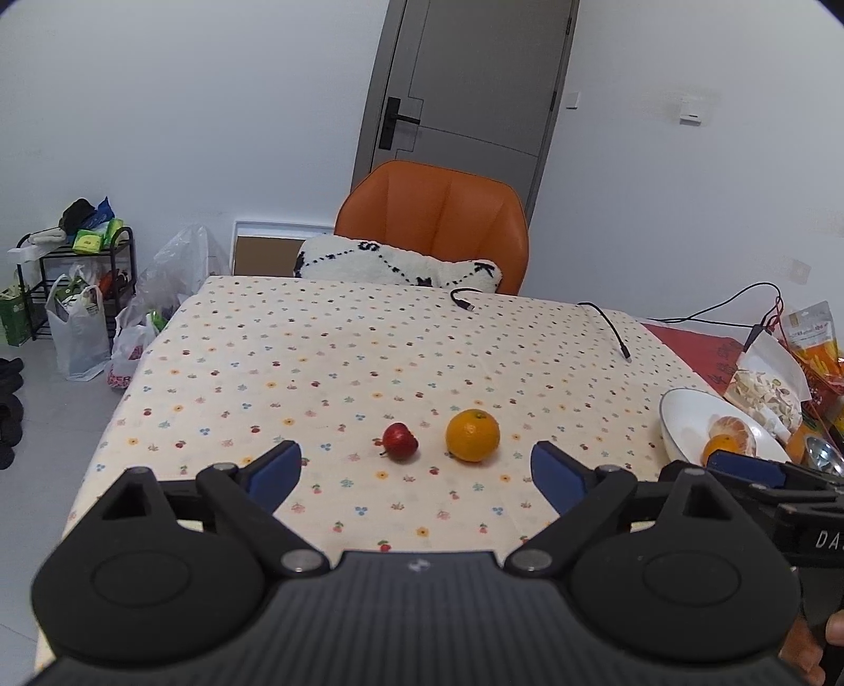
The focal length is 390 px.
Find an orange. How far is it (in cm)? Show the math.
Position in the image: (473, 434)
Endpoints: (446, 435), (499, 435)
Apparent span = 499 − 446 = 53 px
Real span ≈ 3.9 cm
Distance = focal length × real span ÷ apparent span = 390 × 3.9 ÷ 53 = 28.7 cm
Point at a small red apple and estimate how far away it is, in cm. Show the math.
Position in the image: (400, 444)
Endpoints: (387, 427), (409, 457)
Apparent span = √((409 − 387)² + (457 − 427)²) = 37 px
Real span ≈ 2.5 cm
Distance = focal length × real span ÷ apparent span = 390 × 2.5 ÷ 37 = 26.4 cm
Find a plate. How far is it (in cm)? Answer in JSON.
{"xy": [687, 410], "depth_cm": 35.8}
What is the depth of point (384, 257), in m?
0.880
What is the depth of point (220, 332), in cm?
36.1
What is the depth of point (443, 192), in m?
0.958
